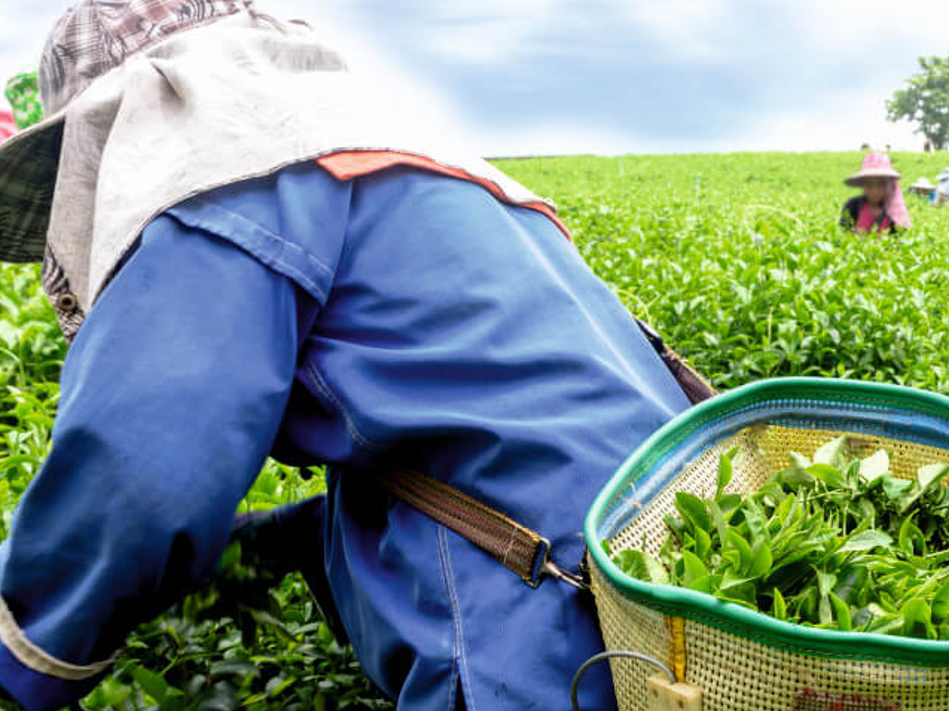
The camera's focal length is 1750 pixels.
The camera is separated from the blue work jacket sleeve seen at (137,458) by 131.0 centimeters.
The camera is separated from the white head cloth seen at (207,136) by 141.6 centimeters.
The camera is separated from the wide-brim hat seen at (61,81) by 162.5 centimeters.
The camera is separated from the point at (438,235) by 145.9 centimeters.
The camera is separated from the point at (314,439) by 145.8 centimeters.
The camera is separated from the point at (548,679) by 137.1 centimeters.
